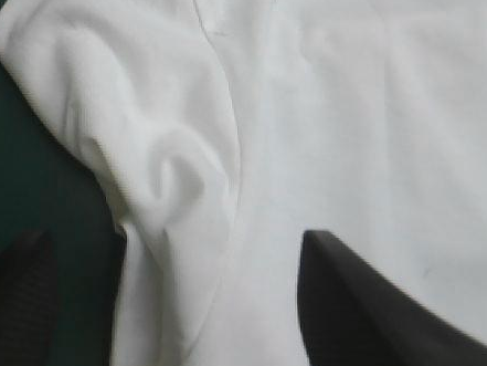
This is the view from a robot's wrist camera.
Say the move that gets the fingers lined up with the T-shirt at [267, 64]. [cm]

right 3.9, up 1.3

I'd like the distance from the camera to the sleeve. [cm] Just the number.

21.7

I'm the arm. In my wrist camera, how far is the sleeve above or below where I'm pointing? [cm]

up 2.6

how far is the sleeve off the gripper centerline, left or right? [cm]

left 3.1

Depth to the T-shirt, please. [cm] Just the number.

23.7

